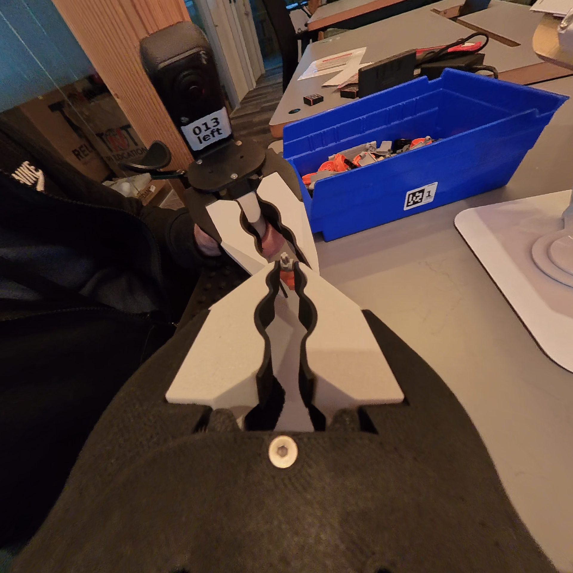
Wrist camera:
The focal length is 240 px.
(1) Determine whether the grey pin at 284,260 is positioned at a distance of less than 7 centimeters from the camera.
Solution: no
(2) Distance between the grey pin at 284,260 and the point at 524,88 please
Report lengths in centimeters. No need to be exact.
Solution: 39 centimeters
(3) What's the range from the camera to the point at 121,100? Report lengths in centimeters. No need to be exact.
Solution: 54 centimeters
